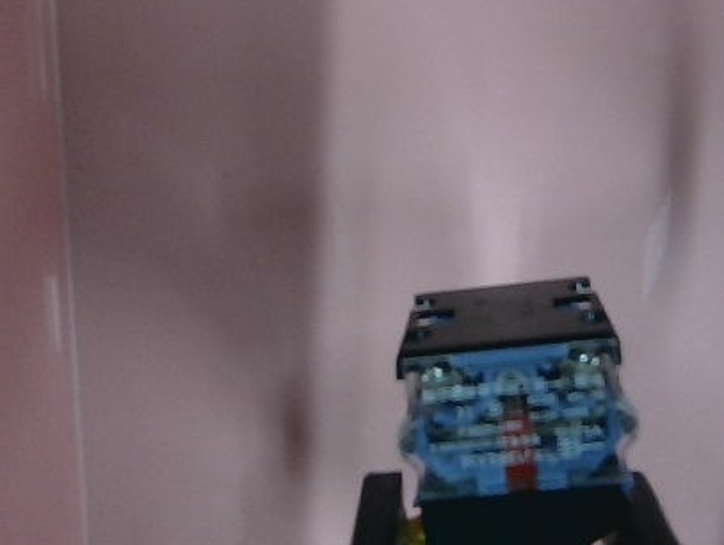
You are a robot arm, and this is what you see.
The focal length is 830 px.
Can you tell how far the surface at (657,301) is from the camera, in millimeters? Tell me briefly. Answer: In this image, the depth of the surface at (657,301) is roughly 179mm.
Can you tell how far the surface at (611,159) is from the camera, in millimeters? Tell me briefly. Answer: In this image, the depth of the surface at (611,159) is roughly 170mm.
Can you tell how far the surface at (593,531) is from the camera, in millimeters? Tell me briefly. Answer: In this image, the depth of the surface at (593,531) is roughly 127mm.
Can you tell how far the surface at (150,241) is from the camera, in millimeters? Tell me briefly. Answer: In this image, the depth of the surface at (150,241) is roughly 185mm.
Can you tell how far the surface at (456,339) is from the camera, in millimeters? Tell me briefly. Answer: In this image, the depth of the surface at (456,339) is roughly 132mm.
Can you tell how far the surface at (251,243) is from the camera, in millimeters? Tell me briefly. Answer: In this image, the depth of the surface at (251,243) is roughly 184mm.
